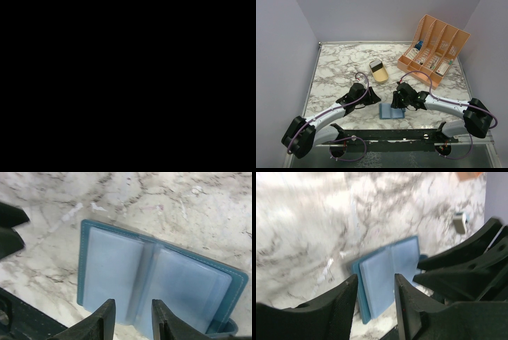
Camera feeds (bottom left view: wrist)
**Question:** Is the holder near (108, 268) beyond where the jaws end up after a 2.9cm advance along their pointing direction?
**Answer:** Yep.

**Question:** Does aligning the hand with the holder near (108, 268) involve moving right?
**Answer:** Nope.

